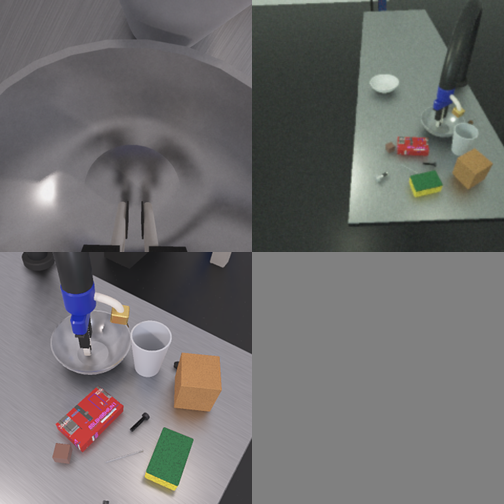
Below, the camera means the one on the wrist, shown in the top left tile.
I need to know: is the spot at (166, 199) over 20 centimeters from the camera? No.
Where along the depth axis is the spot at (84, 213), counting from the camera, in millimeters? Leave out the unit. 127
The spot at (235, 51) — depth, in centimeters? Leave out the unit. 11.2
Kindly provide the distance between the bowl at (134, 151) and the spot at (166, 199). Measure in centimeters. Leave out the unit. 4.2
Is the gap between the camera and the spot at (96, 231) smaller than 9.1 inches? Yes.
